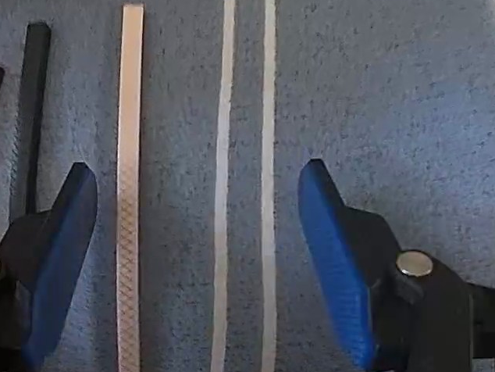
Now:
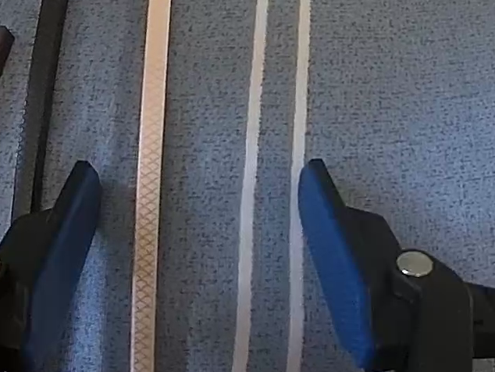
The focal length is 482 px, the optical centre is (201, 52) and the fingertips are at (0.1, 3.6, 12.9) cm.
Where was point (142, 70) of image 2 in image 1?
[118, 94]
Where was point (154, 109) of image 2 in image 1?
[129, 129]
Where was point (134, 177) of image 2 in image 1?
[115, 191]
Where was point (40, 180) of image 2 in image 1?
[33, 196]
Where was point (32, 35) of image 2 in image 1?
[20, 67]
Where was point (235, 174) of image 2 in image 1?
[208, 185]
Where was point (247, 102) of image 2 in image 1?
[217, 118]
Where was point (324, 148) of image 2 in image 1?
[292, 156]
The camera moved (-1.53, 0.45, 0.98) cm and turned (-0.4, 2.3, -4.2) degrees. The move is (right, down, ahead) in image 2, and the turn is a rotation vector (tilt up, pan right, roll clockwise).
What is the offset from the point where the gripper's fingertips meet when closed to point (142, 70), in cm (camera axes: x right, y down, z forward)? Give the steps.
Same point in image 1: (118, 94)
Lens distortion: small
With the camera's turn undone = (118, 94) rotated by (0.4, -2.3, 4.2) degrees = (95, 84)
Disparity in x = 95 - 142 = -47 px
Pixels from centre = 95 - 201 = -106 px
Depth = (focal length * move right - pixels from centre * move ahead) / disparity = (482 * (-1.53) - (-106) * 0.98) / (-47) = (-737.46 - (-103.88)) / (-47) = -633.58 / (-47) = 13.5 cm
Right of the camera = (x - centre x) * depth / focal length = (142 - 201) * 13.5 / 482 = -1.7 cm
Down from the camera = (y - centre y) * depth / focal length = (70 - 52) * 13.5 / 482 = 0.5 cm
From the fingertips = (right, down, depth) - fingertips = (-1.7, 0.5, 13.5) - (0.1, 3.6, 12.9) = (-1.8, -3.1, 0.6) cm
Between the fingers? no
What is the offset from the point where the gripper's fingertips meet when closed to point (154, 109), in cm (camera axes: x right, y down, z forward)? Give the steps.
Same point in image 1: (129, 129)
Lens distortion: small
With the camera's turn undone = (129, 129) rotated by (0.4, -2.3, 4.2) degrees = (104, 120)
Disparity in x = 104 - 154 = -50 px
Pixels from centre = 104 - 201 = -97 px
Depth = (focal length * move right - pixels from centre * move ahead) / disparity = (482 * (-1.53) - (-97) * 0.98) / (-50) = (-737.46 - (-95.06)) / (-50) = -642.4 / (-50) = 12.8 cm
Right of the camera = (x - centre x) * depth / focal length = (154 - 201) * 12.8 / 482 = -1.2 cm
Down from the camera = (y - centre y) * depth / focal length = (109 - 52) * 12.8 / 482 = 1.5 cm
From the fingertips = (right, down, depth) - fingertips = (-1.2, 1.5, 12.8) - (0.1, 3.6, 12.9) = (-1.3, -2.1, -0.1) cm
Between the fingers? no
